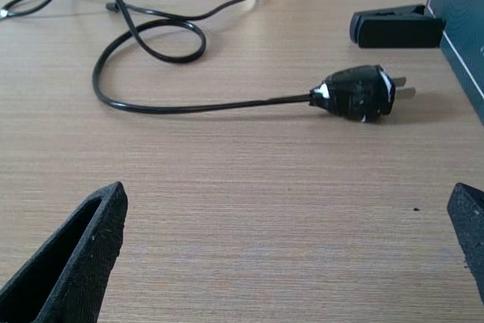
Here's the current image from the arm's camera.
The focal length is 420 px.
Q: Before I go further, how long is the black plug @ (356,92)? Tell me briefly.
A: 5.8 cm or so.
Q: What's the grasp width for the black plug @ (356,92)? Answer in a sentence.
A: I'd estimate 2.9 cm.
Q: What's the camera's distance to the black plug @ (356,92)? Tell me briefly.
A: 22.2 cm or so.
